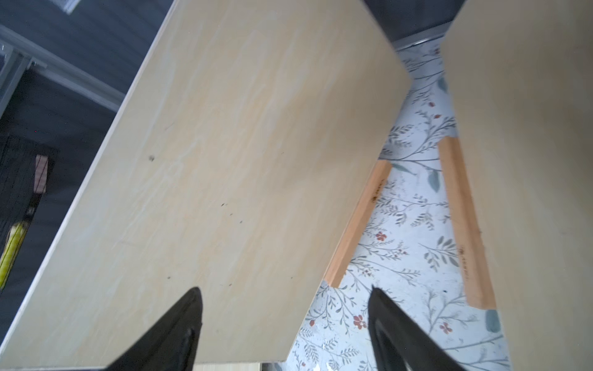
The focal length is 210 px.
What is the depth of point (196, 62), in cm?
18.0
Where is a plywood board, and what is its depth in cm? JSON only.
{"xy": [219, 195], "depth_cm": 21.3}
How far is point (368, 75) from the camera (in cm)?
27.9
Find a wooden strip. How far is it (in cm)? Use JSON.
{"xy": [377, 179], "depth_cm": 30.6}
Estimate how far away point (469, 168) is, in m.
0.259
